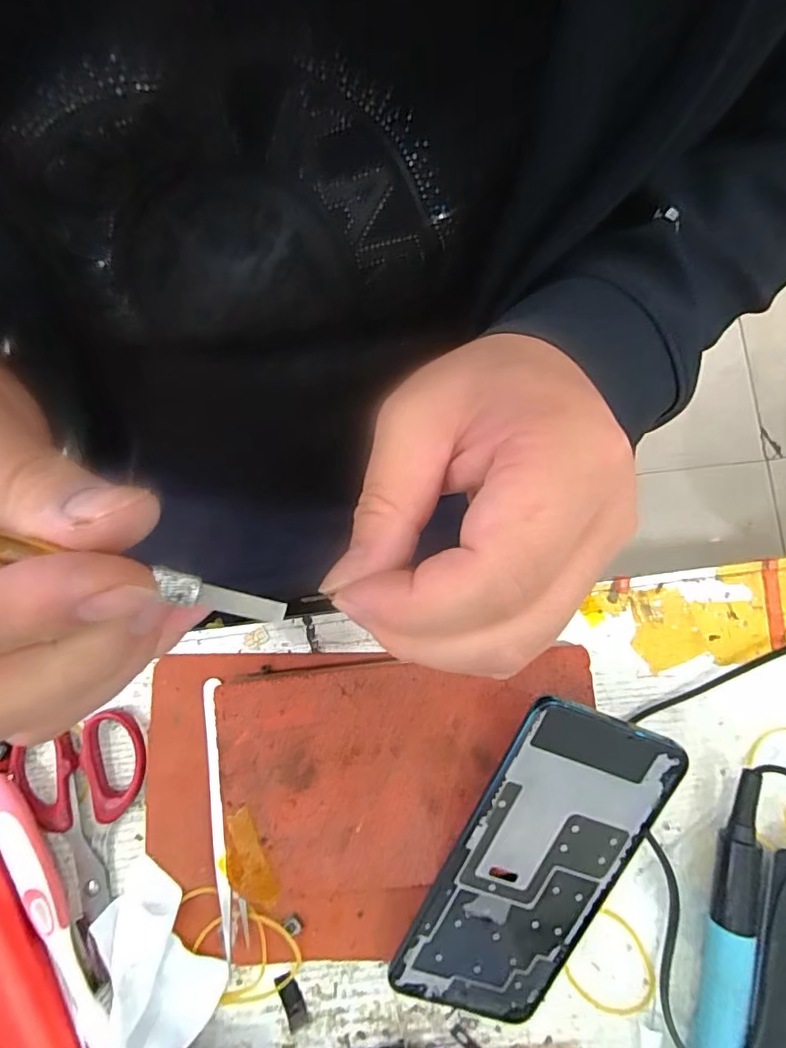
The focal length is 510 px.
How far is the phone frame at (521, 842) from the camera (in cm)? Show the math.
Edge pixels: (619, 719), (455, 1008)
True size ≈ 14.8 cm
Size in pixels = √((619 − 455)² + (1008 − 719)²) = 332 px
Distance = focal length × true size / size in pixels = 510 × 14.8 / 332 = 22.7 cm
